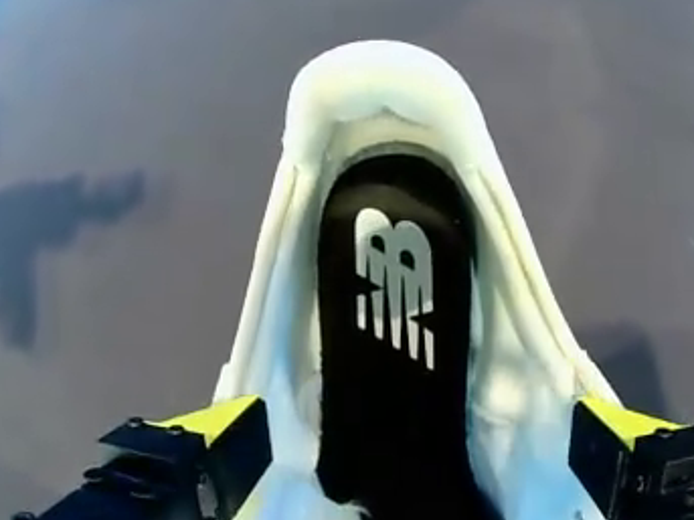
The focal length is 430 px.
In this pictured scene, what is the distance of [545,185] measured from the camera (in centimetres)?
19.0

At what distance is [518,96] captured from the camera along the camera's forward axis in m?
0.198

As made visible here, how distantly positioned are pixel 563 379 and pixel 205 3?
0.295 m

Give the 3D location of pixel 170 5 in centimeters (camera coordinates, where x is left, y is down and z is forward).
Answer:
(13.4, -17.6, 24.8)

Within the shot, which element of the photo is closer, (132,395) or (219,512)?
(219,512)

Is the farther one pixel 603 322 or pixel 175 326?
pixel 175 326

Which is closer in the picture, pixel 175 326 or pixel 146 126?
pixel 175 326

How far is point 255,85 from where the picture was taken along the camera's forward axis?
0.224 metres

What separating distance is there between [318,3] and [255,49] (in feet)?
0.155

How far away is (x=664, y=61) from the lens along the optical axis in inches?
7.27

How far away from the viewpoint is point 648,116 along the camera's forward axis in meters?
0.184

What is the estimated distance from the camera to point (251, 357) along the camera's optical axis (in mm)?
113

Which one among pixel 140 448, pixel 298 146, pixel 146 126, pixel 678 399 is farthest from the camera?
pixel 146 126

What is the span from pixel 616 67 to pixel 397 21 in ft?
0.426

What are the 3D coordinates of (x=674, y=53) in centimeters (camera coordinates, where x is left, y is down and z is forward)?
(-19.8, -13.0, 18.4)

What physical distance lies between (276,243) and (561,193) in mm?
144

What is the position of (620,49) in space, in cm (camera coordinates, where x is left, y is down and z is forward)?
(-15.5, -12.5, 19.1)

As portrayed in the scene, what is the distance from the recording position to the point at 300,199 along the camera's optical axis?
0.121 metres

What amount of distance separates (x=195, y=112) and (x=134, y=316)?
0.120 meters

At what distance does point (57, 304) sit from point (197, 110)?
154mm

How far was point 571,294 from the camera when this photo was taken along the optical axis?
0.597 feet

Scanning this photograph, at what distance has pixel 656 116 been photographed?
0.183 metres

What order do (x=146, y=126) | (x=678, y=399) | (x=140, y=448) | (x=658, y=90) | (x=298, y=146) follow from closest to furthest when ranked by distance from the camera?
(x=140, y=448), (x=298, y=146), (x=678, y=399), (x=658, y=90), (x=146, y=126)
